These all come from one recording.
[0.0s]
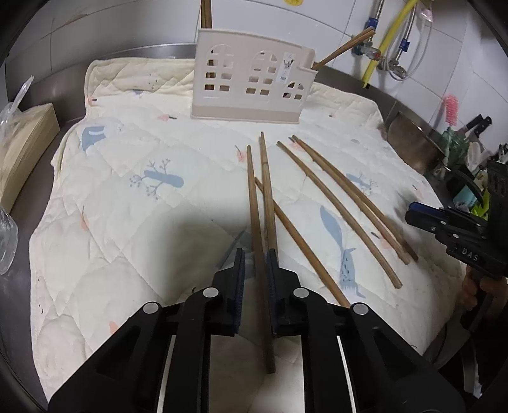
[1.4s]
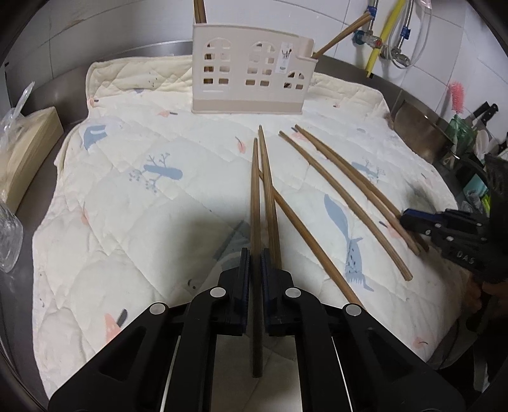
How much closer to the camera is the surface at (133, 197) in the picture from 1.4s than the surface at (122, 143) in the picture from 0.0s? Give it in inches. 1.8 inches
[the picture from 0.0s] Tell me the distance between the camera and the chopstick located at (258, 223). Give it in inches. 6.7 inches
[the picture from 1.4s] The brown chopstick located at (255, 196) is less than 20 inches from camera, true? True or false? True
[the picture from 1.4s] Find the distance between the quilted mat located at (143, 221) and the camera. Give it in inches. 5.6 inches
